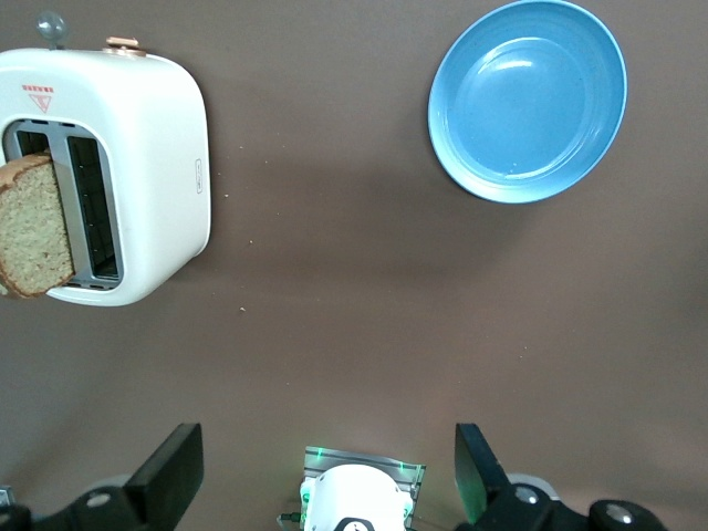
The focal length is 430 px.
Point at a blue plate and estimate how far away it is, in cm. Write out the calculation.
Position in the image: (529, 91)
Opposite edges: (462, 35), (593, 166)
Apparent span = sqrt((593 - 462)**2 + (166 - 35)**2) = 185 px
Physical span ~ 19.6 cm
Depth = focal length * physical span / apparent span = 430 * 19.6 / 185 = 45.6 cm
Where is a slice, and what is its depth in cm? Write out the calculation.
Position in the image: (35, 251)
Opposite edges: (37, 154), (37, 295)
Apparent span = 295 - 154 = 141 px
Physical span ~ 11.7 cm
Depth = focal length * physical span / apparent span = 430 * 11.7 / 141 = 35.7 cm
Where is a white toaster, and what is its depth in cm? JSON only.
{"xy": [116, 113], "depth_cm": 33.7}
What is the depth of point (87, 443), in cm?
71.8
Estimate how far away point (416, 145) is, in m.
0.486
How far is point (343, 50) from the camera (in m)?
0.451
